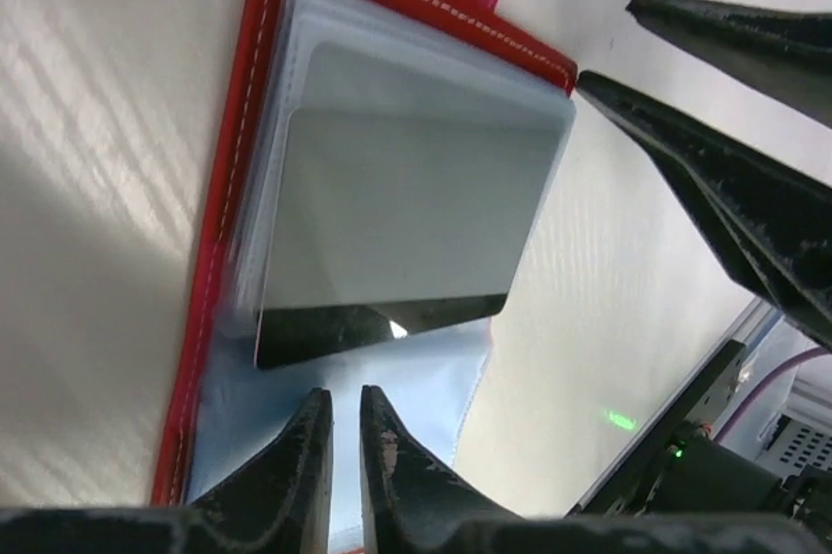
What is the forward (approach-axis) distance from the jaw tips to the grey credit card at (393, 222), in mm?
Approximately 21 millimeters.
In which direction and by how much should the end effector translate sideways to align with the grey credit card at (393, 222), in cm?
1.2 centimeters to the right.
